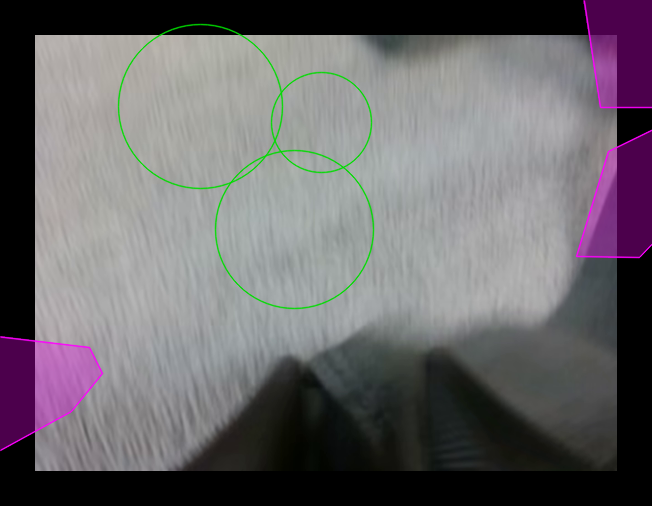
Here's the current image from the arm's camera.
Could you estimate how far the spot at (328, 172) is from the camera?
about 24.2 cm

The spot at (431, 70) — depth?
about 28.2 cm

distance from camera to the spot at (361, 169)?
about 24.6 cm

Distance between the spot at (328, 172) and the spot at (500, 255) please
about 8.3 cm

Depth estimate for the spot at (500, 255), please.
about 24.2 cm

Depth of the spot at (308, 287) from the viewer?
about 21.7 cm

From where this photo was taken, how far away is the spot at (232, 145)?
about 23.9 cm

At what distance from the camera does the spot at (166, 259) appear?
about 21.1 cm

